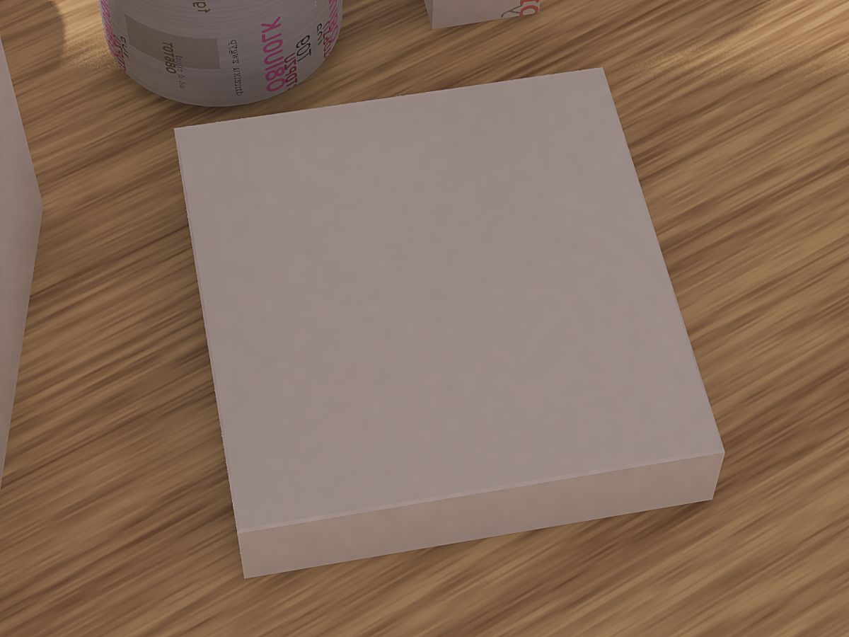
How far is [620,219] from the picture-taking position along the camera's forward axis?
1.870 feet

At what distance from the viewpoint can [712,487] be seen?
0.544 metres

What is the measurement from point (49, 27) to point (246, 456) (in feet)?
0.638

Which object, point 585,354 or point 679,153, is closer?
point 585,354

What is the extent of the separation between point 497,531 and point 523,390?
4.0 centimetres

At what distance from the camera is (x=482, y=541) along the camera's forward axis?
0.543 meters

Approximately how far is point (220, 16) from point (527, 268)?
0.120m

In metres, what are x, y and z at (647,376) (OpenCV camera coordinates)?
(0.061, 0.016, 0.540)

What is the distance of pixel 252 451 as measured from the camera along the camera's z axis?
52.6 cm

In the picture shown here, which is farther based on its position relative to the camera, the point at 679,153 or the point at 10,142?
the point at 679,153

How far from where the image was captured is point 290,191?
57.5cm

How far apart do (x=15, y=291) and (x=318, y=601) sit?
0.417 feet

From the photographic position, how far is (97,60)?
2.095 feet

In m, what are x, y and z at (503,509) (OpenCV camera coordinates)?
(0.021, 0.052, 0.531)

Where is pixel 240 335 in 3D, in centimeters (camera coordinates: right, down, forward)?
(-5.1, 0.5, 54.7)

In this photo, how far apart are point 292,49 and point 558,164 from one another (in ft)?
0.308

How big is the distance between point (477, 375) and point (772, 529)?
0.092 metres

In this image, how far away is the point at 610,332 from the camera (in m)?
0.548

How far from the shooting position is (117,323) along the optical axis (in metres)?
0.582

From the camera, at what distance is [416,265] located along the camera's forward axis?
0.560 meters
